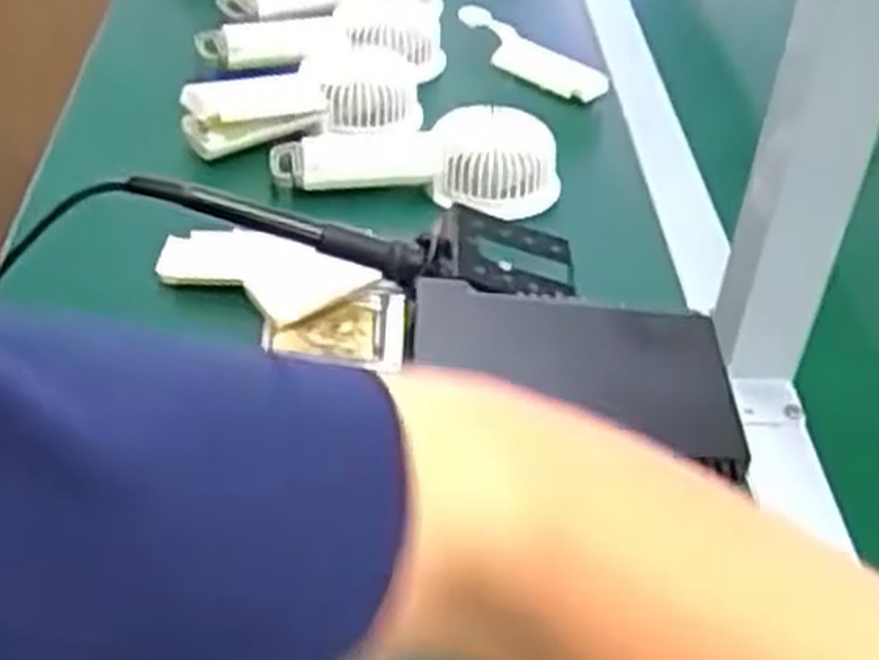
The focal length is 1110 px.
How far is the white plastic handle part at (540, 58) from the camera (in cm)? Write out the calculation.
Edge pixels: (458, 15), (604, 95)
True size ≈ 13.2 cm
Size in pixels = √((604 - 458)² + (95 - 15)²) = 166 px
Depth = focal length · true size / size in pixels = 1110 · 13.2 / 166 = 88.3 cm
